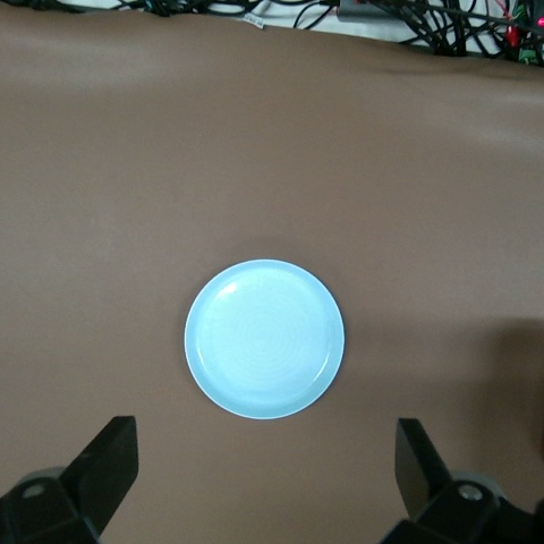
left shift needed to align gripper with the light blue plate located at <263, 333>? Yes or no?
Yes.

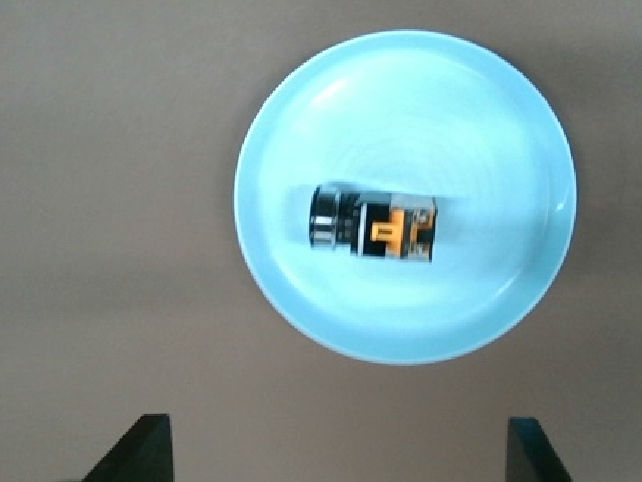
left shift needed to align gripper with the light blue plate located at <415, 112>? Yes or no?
No.

